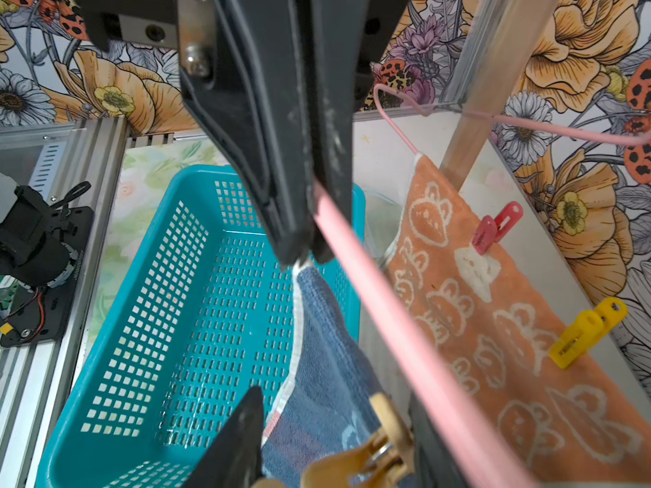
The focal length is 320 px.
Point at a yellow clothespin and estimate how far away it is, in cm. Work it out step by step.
Pixel: (594, 322)
Opposite edges: (552, 360), (619, 299)
Size in the image = √((619 − 552)² + (360 − 299)²) = 91 px
True size ≈ 5.5 cm
Depth = focal length × true size / size in the image = 320 × 5.5 / 91 = 19.3 cm
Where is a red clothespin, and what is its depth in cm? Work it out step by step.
Pixel: (492, 230)
Opposite edges: (474, 246), (517, 203)
Size in the image = √((517 − 474)² + (246 − 203)²) = 61 px
True size ≈ 4.6 cm
Depth = focal length × true size / size in the image = 320 × 4.6 / 61 = 24.1 cm
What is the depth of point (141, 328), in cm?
36.4
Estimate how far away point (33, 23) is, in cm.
49.4
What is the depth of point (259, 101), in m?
0.06
